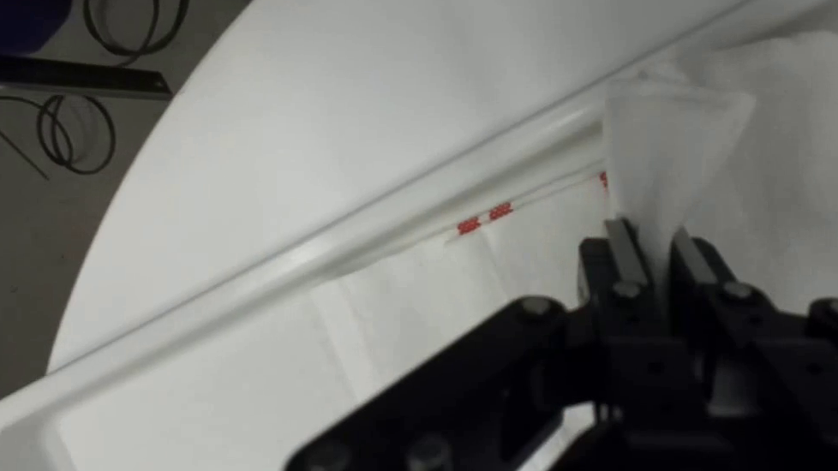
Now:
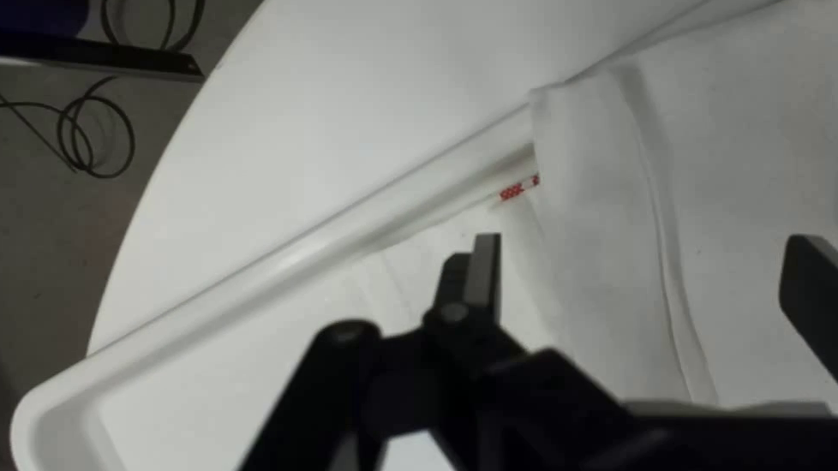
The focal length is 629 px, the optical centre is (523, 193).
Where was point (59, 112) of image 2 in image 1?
[39, 107]
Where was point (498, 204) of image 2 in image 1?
[456, 237]
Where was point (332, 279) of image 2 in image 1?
[291, 304]
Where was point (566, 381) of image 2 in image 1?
on the gripper
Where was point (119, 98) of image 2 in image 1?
[100, 94]
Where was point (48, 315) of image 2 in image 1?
[23, 311]
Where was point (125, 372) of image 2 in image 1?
[85, 389]
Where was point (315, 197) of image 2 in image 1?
[277, 222]
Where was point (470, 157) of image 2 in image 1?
[427, 192]
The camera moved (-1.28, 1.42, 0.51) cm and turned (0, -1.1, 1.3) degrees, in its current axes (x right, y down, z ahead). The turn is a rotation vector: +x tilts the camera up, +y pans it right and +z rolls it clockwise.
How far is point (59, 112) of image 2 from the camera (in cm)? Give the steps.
In image 1: (39, 107)
Lens distortion: small
With the camera's turn undone = (39, 107) rotated by (0, 1.1, -1.3) degrees = (56, 119)
Parallax in y = 119 - 112 = 7 px, too small to triangulate
Depth by eye: about 137.6 cm
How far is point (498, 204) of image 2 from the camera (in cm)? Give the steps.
In image 1: (456, 237)
Lens distortion: small
With the camera's turn undone = (456, 237) rotated by (0, 1.1, -1.3) degrees = (469, 238)
Parallax in y = 238 - 204 = 34 px
Pixels from centre = 238 - 193 = 45 px
Depth = (focal length * move down - pixels from centre * move ahead) / parallax = (629 * 1.42 - 45 * 0.51) / 34 = (893.18 - 22.95) / 34 = 870.23 / 34 = 25.6 cm
